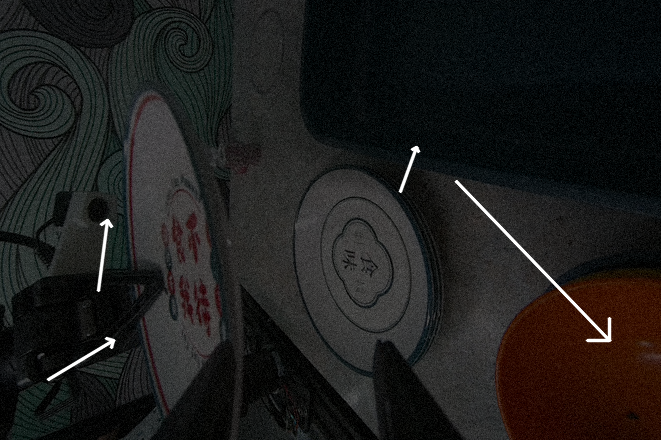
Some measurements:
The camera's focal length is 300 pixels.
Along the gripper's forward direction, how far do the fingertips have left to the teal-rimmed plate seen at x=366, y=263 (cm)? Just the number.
19
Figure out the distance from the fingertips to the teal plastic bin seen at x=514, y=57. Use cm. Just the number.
23
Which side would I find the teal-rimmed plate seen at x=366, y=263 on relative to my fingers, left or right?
right
